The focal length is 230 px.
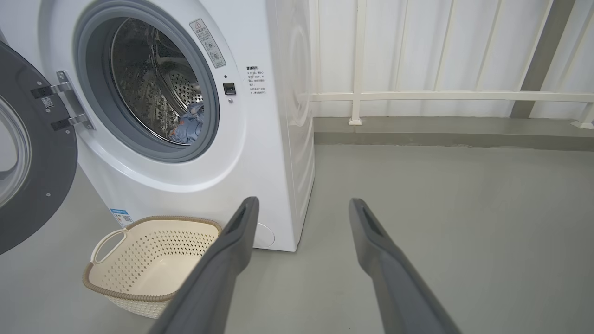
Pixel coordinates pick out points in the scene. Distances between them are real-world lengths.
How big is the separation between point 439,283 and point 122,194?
855mm

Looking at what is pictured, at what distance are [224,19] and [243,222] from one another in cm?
38.1

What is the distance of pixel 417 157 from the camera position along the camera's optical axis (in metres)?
1.08

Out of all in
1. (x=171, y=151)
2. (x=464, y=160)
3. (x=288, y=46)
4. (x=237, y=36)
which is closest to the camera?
(x=237, y=36)

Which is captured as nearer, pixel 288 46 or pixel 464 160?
pixel 288 46

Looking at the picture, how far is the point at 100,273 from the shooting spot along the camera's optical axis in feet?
1.70

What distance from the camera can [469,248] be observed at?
61.0cm

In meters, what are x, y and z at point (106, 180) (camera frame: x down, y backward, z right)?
(0.044, -0.615, -0.522)

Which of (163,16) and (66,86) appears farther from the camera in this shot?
(66,86)

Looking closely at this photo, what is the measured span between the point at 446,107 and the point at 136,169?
1.46 m

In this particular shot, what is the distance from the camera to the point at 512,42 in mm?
1004

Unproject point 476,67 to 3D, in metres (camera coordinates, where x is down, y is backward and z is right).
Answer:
(-0.469, -1.081, 0.872)

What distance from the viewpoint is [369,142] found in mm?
1229

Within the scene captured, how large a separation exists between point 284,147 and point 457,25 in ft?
3.63

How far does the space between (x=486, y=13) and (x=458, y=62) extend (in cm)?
21.9

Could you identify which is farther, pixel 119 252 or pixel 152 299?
pixel 119 252

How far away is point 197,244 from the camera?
0.63 meters

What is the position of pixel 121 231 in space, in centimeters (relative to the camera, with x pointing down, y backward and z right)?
(17.5, -58.6, -45.8)

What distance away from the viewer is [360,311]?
49.1 centimetres

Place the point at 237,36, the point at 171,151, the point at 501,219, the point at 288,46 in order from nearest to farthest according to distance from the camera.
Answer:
1. the point at 237,36
2. the point at 288,46
3. the point at 171,151
4. the point at 501,219

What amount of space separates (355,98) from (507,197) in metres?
0.76

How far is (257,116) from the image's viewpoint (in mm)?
435

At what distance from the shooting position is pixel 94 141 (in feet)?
1.83
